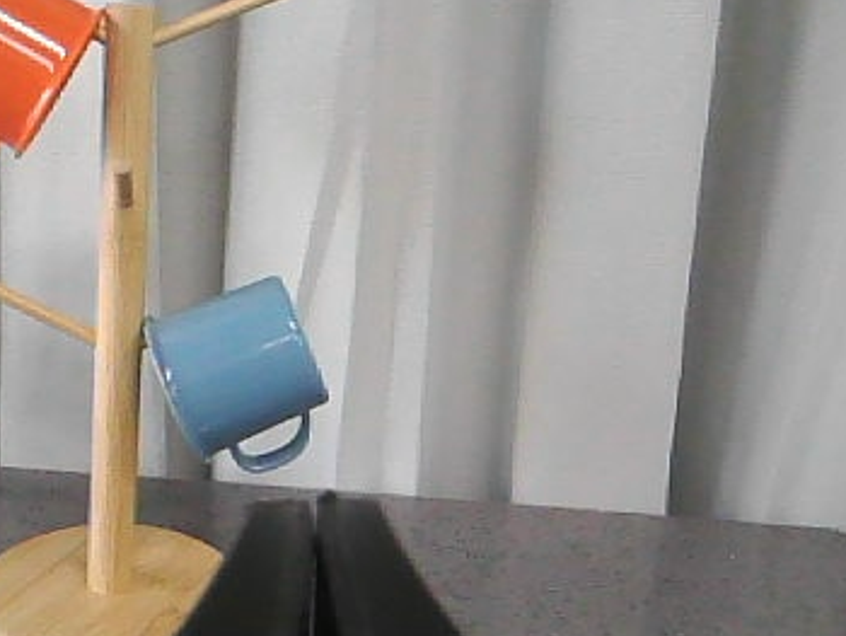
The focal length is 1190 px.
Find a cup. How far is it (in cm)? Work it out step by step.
Pixel: (233, 361)
Opposite edges: (172, 408), (313, 356)
Size in the image = sqrt((313 - 172)**2 + (408 - 356)**2) = 150 px
Physical size ~ 6.8 cm
Depth = focal length * physical size / size in the image = 1190 * 6.8 / 150 = 53.9 cm
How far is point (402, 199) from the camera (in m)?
0.68
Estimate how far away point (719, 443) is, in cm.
73.5
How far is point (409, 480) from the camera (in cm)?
73.6
